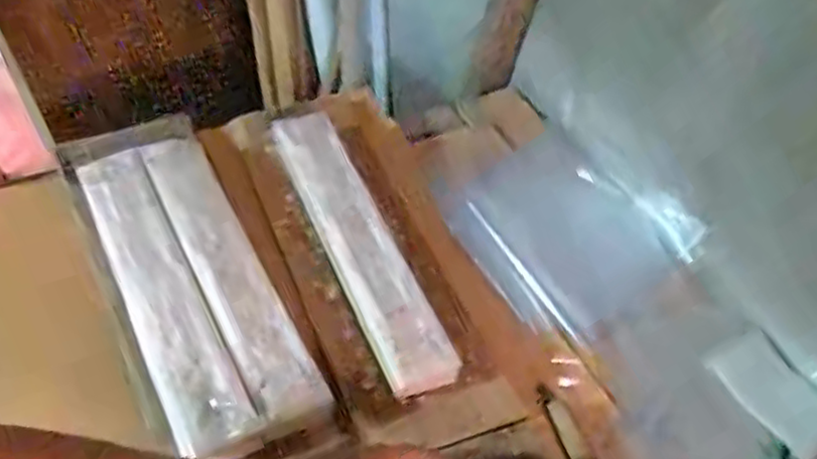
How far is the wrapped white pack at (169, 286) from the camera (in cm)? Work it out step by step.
Endpoints: (93, 160), (225, 448)
Physical size ≈ 29.7 cm
Size in pixels = sqrt((225 - 93)^2 + (448 - 160)^2) = 317 px
Focal length ≈ 700 px
Distance = focal length * physical size / size in pixels = 700 * 29.7 / 317 = 65.6 cm
